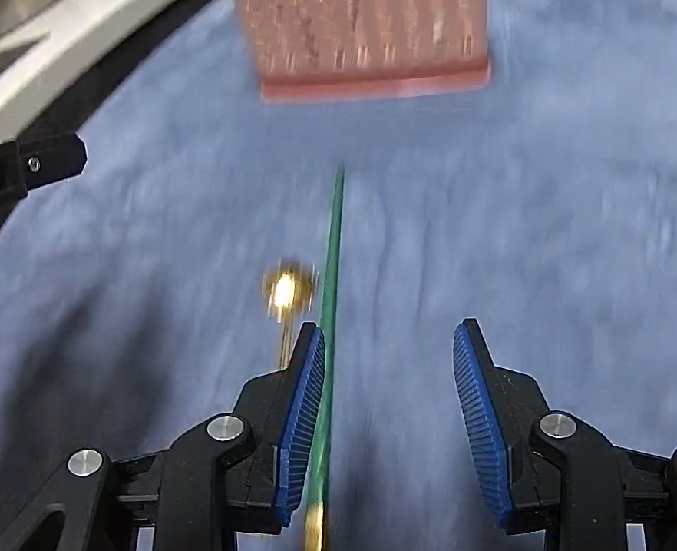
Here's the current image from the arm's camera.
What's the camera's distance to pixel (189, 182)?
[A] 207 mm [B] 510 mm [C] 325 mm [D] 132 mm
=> C
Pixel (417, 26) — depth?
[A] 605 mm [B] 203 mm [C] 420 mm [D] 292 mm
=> D
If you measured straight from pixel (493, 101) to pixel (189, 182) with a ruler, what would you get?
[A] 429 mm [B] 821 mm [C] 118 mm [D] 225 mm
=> D
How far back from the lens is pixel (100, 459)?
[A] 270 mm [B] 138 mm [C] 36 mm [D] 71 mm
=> D
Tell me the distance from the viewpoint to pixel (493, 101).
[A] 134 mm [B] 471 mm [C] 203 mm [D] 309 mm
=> D
